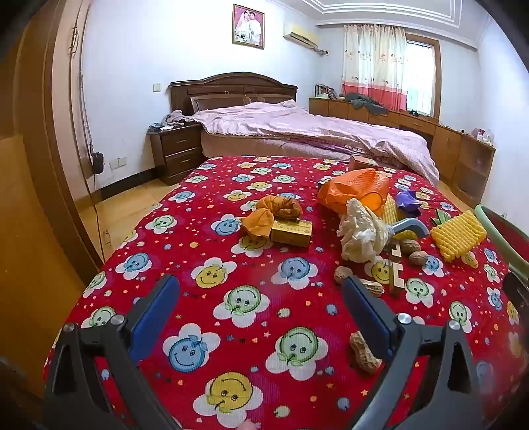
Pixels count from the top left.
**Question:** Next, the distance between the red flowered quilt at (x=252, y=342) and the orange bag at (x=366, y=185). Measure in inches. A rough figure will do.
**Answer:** 8 in.

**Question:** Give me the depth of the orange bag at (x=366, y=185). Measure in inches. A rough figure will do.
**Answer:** 8 in.

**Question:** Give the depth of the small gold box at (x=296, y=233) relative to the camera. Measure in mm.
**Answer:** 197 mm.

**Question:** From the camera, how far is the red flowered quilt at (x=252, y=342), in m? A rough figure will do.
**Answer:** 0.12 m.

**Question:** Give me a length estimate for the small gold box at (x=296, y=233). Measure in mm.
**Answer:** 40 mm.

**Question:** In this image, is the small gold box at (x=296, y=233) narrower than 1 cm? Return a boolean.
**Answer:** False

